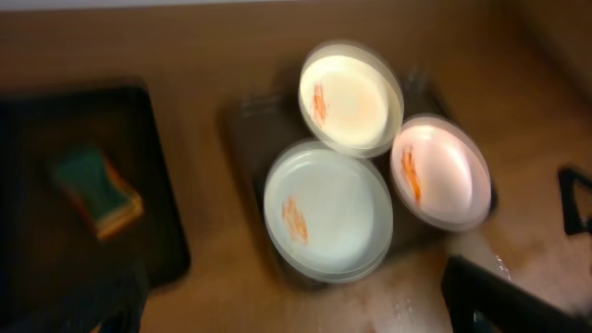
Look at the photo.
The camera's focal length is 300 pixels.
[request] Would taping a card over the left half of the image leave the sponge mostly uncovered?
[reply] no
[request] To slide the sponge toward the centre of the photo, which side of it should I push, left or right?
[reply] left
